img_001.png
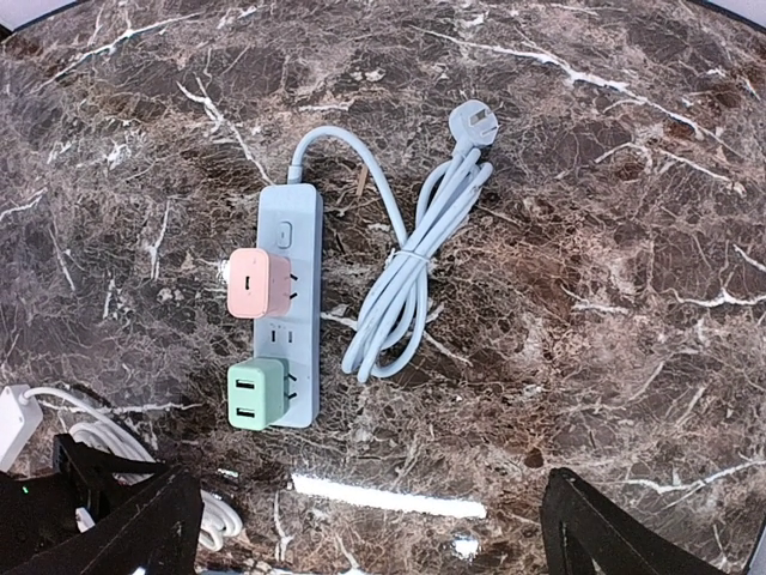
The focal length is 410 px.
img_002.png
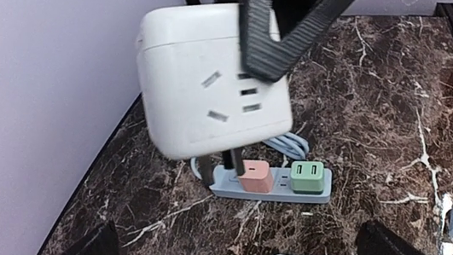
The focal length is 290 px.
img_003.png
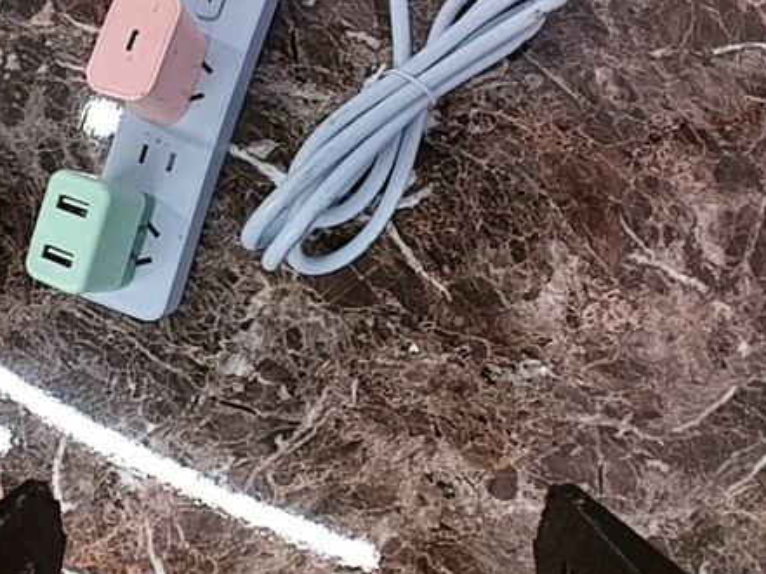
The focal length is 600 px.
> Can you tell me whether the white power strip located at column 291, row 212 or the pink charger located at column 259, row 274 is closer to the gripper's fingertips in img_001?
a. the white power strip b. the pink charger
b
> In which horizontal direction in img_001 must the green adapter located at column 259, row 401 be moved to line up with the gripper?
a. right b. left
a
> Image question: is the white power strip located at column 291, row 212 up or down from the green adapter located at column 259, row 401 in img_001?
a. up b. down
a
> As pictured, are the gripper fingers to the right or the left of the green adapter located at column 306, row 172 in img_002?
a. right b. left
b
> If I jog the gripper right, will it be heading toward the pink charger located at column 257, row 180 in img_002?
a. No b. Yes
b
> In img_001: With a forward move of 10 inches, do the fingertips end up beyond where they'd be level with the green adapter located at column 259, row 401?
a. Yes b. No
a
